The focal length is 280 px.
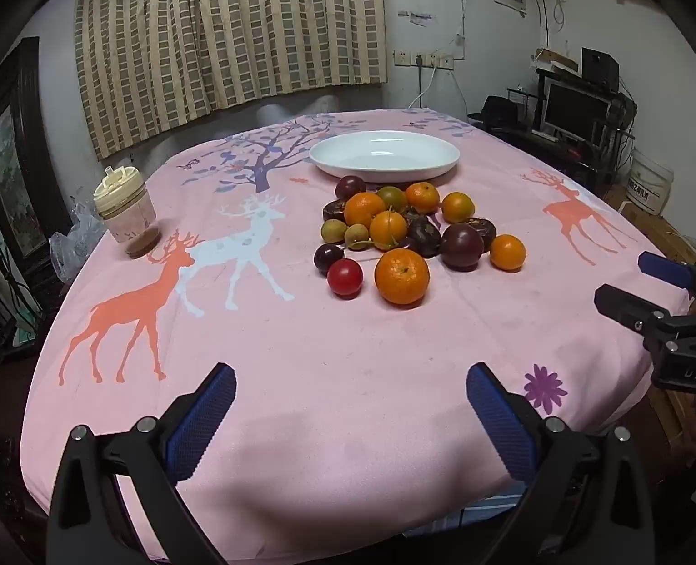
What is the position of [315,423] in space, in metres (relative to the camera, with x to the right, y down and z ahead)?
(-0.020, 0.086, 0.154)

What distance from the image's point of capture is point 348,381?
17.5 centimetres

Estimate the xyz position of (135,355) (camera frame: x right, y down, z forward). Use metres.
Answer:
(-0.197, 0.066, 0.197)

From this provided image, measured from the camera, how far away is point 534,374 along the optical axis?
0.498 ft

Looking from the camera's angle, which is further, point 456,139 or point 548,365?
point 456,139

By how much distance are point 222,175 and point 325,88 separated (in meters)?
0.910

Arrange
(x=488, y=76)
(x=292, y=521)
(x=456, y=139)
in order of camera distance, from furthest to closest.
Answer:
(x=488, y=76)
(x=456, y=139)
(x=292, y=521)

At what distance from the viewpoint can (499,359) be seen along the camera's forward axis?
0.169m

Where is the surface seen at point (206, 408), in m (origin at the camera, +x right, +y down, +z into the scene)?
(-0.049, 0.043, 0.080)

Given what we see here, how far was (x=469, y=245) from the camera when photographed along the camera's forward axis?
230 millimetres

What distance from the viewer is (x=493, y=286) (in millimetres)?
225

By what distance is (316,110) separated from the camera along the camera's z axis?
113.0 cm

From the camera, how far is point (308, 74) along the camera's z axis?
97.6 centimetres

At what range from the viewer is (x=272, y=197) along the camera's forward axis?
0.389m

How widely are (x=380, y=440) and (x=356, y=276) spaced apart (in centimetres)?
12.8

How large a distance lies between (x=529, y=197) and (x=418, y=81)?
1189mm

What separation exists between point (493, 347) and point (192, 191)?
1.756 ft

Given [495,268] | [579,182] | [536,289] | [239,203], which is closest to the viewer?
[536,289]

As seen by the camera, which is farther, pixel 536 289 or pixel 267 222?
pixel 267 222

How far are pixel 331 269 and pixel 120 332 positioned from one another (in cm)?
23.5

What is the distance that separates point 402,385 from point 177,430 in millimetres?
138

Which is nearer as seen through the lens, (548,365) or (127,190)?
(548,365)

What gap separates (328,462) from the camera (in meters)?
0.135
